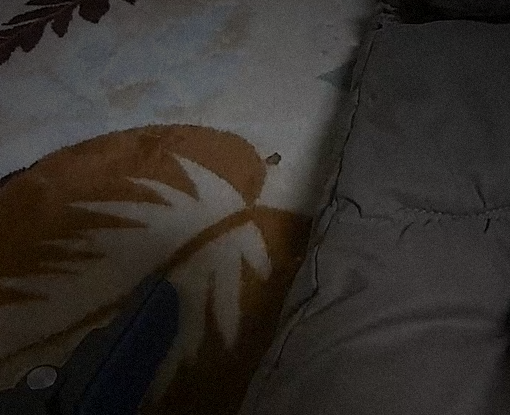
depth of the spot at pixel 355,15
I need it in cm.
roughly 19cm
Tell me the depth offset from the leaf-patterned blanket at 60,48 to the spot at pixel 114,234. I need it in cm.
roughly -5cm
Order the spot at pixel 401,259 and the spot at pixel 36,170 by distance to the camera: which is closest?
the spot at pixel 401,259
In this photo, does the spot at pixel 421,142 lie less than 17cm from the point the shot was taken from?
yes
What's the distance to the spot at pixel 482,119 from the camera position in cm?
roughly 11cm
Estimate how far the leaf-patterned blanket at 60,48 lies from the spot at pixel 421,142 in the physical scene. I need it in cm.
roughly 16cm
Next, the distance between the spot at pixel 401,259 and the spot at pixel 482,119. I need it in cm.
roughly 5cm
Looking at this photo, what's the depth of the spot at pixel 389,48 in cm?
roughly 14cm
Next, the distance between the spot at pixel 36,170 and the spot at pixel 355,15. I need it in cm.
roughly 15cm
